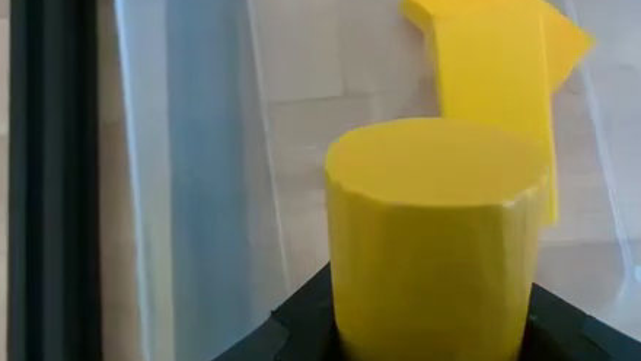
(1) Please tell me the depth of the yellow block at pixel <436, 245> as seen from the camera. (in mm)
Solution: About 56 mm.
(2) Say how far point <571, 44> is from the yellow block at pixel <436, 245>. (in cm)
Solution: About 12.2 cm.
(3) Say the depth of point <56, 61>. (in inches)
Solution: About 6.9 in.
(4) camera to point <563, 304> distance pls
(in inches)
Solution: About 3.0 in.
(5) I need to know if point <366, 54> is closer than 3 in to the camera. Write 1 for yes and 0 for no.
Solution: 0
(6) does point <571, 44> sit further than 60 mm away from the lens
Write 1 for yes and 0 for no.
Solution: 1
